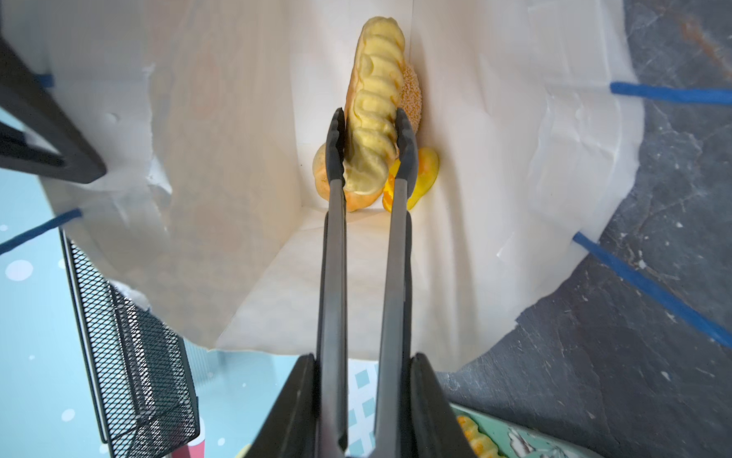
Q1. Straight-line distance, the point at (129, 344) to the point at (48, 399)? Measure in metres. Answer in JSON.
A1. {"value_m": 0.158}

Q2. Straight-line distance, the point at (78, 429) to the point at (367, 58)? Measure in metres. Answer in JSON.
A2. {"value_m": 0.677}

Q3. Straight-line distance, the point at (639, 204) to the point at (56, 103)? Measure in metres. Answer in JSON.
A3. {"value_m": 0.334}

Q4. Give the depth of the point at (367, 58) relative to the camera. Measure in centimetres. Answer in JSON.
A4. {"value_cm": 15.8}

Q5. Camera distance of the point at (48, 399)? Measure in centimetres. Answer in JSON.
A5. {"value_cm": 44.3}

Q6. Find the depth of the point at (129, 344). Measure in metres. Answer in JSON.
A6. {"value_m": 0.433}

